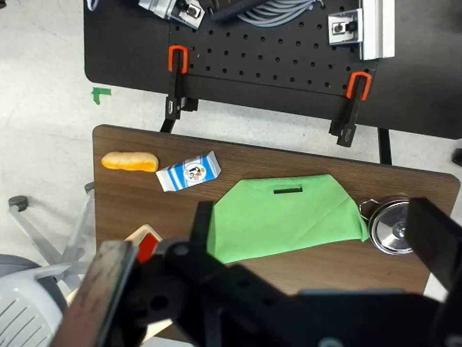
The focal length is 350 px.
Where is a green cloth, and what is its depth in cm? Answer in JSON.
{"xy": [286, 214], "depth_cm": 63.1}
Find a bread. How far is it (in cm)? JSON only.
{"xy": [130, 161], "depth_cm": 61.7}
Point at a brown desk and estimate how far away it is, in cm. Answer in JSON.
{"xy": [136, 200], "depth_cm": 66.6}
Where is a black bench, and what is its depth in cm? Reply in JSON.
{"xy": [435, 86], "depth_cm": 51.5}
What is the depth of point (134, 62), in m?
0.555
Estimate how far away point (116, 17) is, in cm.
53.6
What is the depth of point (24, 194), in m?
1.517
